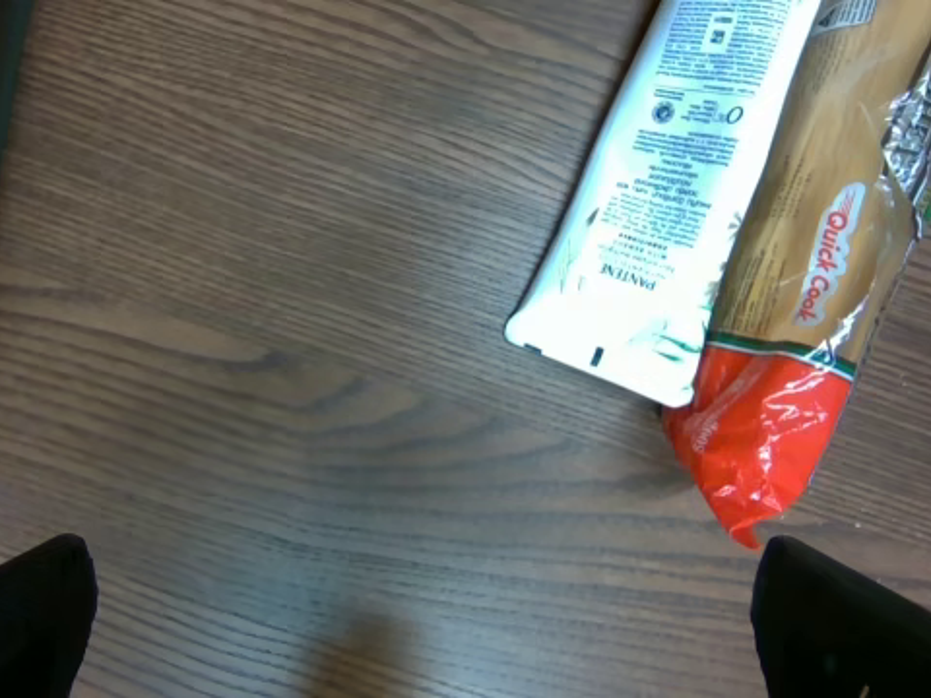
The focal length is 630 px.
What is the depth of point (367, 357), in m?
0.27
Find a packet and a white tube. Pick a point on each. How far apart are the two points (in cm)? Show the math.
Packet: at (840, 216), depth ~ 20.9 cm
White tube: at (615, 311), depth ~ 24.3 cm
Gap in the image plane ~ 7.1 cm
Depth gap = 24.3 - 20.9 = 3.4 cm
Straight-line distance = sqrt(gap in the image plane**2 + depth gap**2) = sqrt(7.1**2 + 3.4**2) = 7.9 cm
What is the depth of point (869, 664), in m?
0.07
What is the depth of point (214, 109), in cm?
26.6
